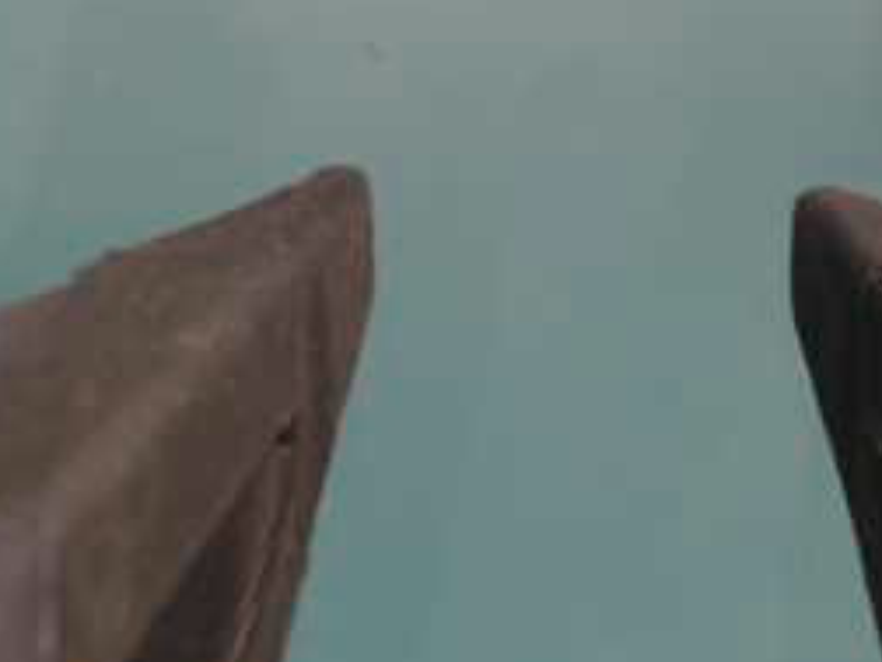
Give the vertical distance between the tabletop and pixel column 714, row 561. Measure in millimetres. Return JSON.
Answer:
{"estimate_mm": 0}
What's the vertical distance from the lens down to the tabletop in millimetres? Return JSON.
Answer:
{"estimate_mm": 286}
